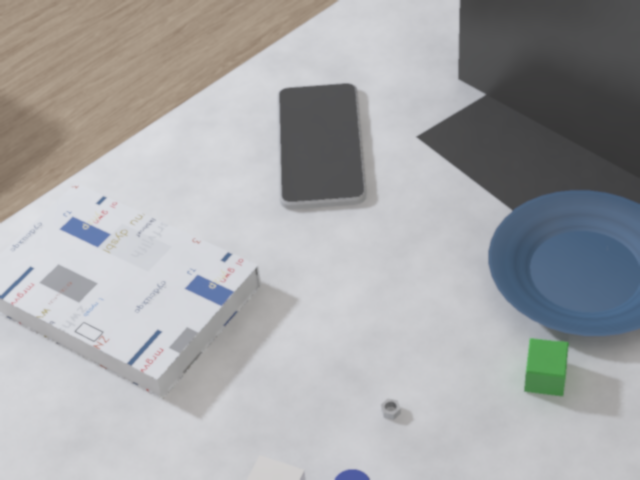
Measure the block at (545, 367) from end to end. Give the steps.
Real size ≈ 3.8 cm
Endpoints: (543, 393), (549, 340)
Size in pixels = √((549 - 543)² + (393 - 340)²) = 53 px
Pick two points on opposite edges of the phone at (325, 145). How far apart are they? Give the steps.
Real size ≈ 7.2 cm
Endpoints: (278, 149), (361, 142)
Size in pixels = √((361 - 278)² + (149 - 142)²) = 83 px
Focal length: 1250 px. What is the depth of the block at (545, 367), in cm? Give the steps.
Distance from the camera = focal length × real size / size in pixels = 1250 × 3.8 / 53 = 89.6 cm
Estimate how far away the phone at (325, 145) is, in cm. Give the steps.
Distance from the camera = focal length × real size / size in pixels = 1250 × 7.2 / 83 = 108.4 cm
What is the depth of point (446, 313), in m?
0.957
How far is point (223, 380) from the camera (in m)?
0.927
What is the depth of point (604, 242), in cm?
99.0
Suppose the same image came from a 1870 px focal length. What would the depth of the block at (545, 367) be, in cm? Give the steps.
Distance from the camera = focal length × real size / size in pixels = 1870 × 3.8 / 53 = 134.1 cm
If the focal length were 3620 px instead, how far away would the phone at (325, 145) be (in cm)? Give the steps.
Distance from the camera = focal length × real size / size in pixels = 3620 × 7.2 / 83 = 314.0 cm
